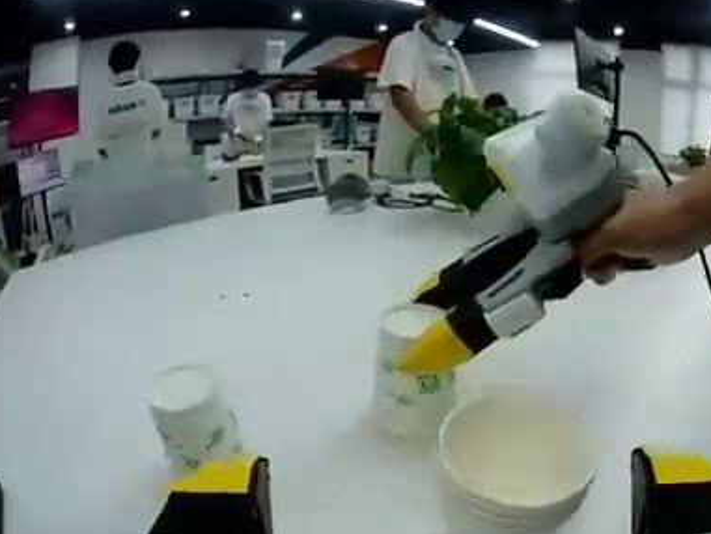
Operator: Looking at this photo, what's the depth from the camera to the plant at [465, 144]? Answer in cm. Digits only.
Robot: 72.6
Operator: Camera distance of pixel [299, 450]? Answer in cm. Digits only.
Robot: 28.7
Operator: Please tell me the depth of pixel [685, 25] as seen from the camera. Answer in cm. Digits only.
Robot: 303.1
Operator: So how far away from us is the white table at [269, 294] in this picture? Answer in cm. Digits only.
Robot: 57.4
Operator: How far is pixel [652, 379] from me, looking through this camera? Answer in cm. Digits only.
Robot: 30.7
